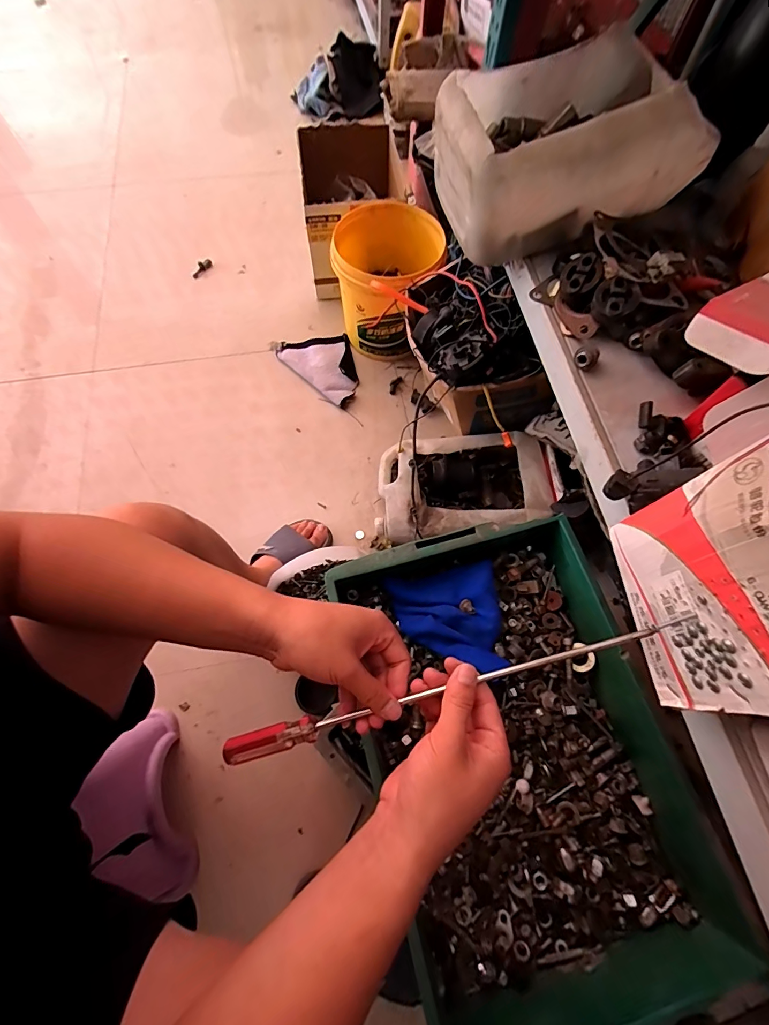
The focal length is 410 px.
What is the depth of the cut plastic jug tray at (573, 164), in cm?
59.5
